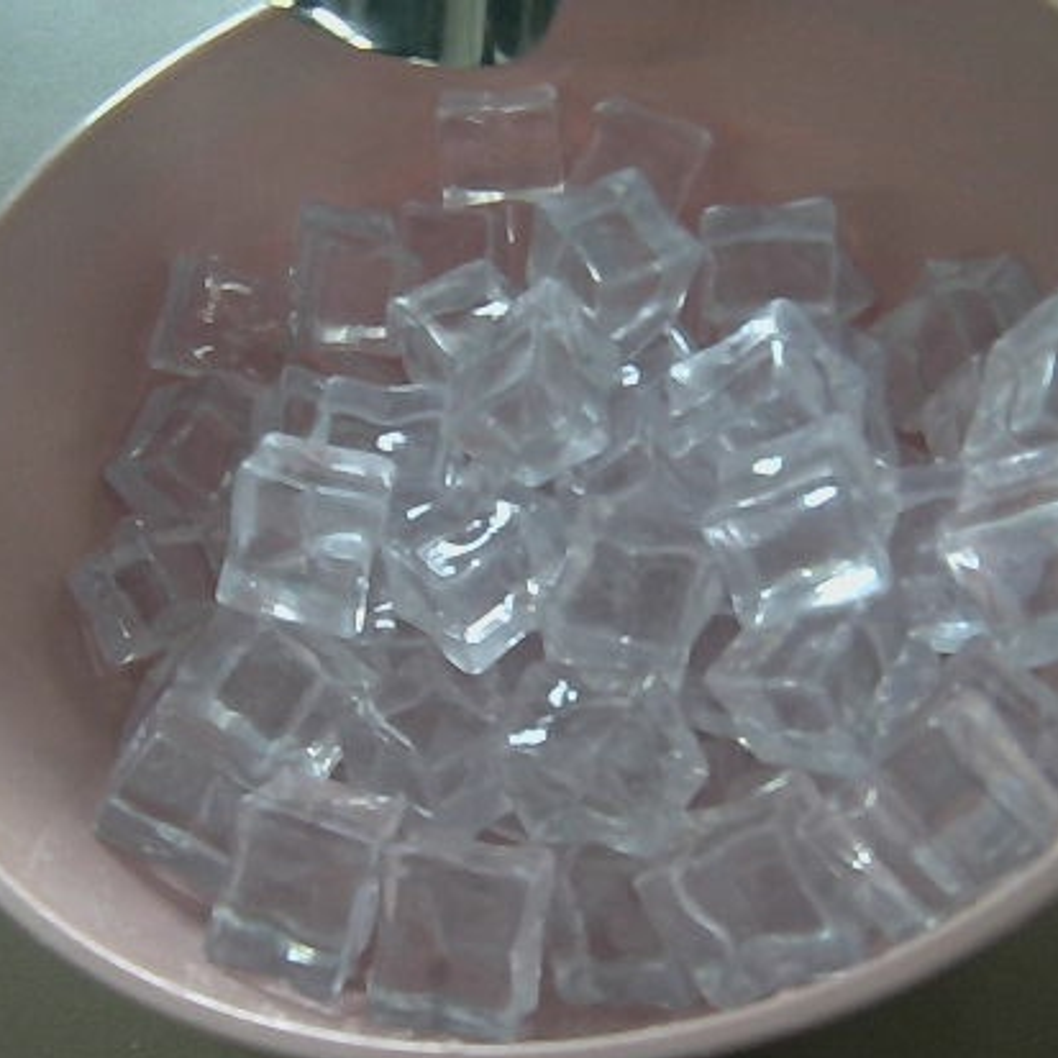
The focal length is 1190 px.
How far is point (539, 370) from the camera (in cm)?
20.2
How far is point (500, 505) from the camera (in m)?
0.201
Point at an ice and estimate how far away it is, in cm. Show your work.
Position in the image: (308, 500)
Endpoints: (285, 619), (322, 443)
Span in pixels = √((322 − 285)² + (619 − 443)²) = 180 px
Physical span ≈ 3.0 cm
Depth = focal length × physical span ÷ span in pixels = 1190 × 3.0 ÷ 180 = 19.8 cm
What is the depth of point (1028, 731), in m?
0.152
